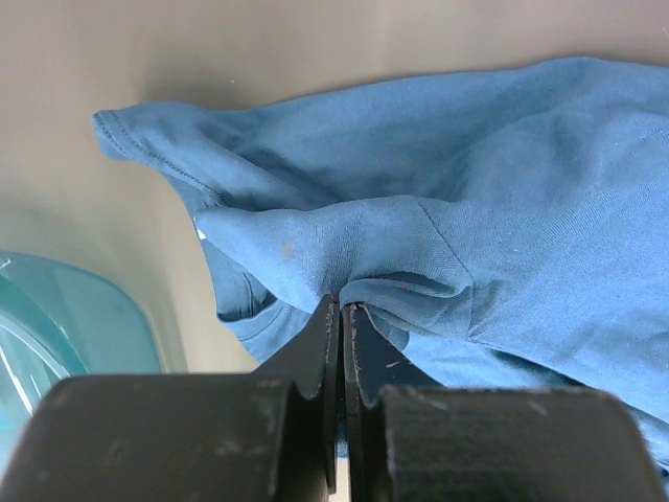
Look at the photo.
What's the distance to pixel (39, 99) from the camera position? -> 26 cm
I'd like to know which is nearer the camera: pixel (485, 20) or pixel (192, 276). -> pixel (485, 20)
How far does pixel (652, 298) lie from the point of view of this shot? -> 18 cm
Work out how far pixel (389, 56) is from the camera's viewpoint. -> 19 cm
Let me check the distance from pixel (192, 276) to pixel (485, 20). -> 23 cm
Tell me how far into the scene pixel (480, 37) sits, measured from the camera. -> 17 cm
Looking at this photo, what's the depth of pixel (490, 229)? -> 17 cm
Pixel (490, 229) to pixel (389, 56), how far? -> 9 cm
